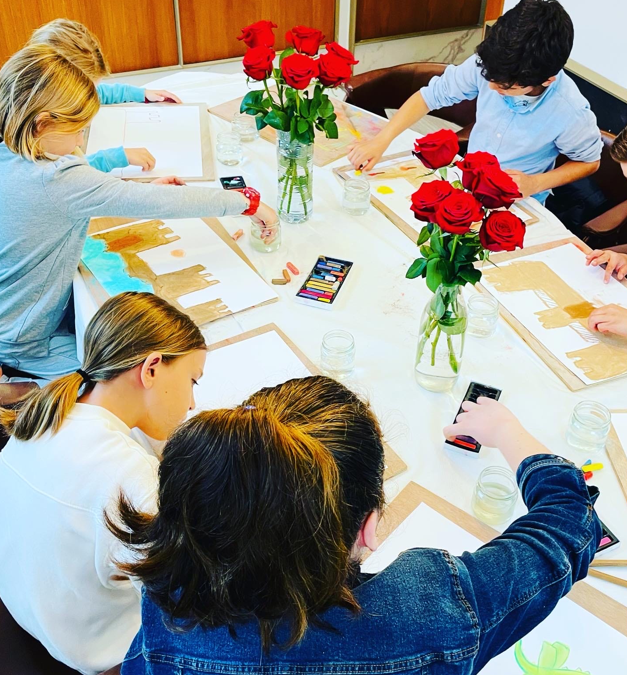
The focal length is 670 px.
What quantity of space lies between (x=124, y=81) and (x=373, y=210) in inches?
105

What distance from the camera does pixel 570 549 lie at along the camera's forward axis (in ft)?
2.99

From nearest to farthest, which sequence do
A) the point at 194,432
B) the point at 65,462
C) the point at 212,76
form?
the point at 194,432
the point at 65,462
the point at 212,76

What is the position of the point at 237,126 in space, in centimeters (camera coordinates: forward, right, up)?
(221, -25, 70)

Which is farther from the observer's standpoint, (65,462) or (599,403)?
(599,403)

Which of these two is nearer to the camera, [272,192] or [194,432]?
[194,432]

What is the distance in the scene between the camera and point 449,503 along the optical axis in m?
1.17

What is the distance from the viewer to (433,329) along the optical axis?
1.32 metres

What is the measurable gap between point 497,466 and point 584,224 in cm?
125

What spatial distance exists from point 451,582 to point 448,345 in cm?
62

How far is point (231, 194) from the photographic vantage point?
173cm

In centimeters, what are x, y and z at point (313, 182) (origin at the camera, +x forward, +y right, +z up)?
(202, 0, 47)

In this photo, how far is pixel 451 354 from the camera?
4.47 ft

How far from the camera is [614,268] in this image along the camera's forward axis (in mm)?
1652

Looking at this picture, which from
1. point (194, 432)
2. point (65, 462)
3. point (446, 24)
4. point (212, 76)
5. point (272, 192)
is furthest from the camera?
point (446, 24)

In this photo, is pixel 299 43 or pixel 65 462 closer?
pixel 65 462

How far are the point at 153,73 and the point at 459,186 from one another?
3.33 metres

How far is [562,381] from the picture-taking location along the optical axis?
1411 millimetres

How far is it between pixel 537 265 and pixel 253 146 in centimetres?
101

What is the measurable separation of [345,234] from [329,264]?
16 cm

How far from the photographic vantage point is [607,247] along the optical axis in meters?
2.17

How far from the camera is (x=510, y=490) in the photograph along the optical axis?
1144 mm

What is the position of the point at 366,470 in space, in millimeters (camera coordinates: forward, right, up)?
(798, 63, -159)
